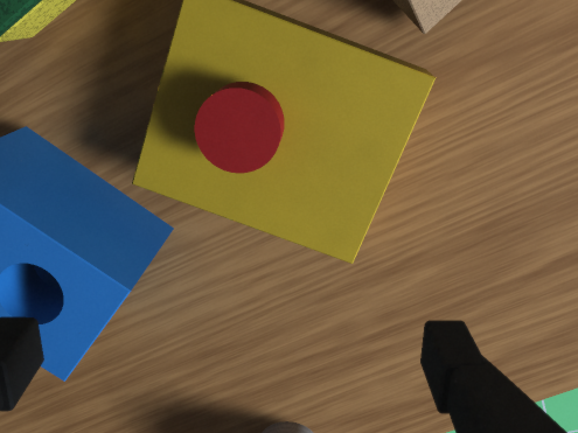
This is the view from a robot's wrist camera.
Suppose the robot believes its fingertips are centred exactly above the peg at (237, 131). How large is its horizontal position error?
1.0 inches
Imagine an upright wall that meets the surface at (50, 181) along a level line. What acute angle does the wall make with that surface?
0°
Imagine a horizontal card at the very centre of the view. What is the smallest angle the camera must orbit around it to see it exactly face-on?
22°
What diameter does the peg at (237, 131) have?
1.2 inches
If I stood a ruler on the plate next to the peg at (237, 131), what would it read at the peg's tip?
0.6 inches
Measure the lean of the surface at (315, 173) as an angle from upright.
90°
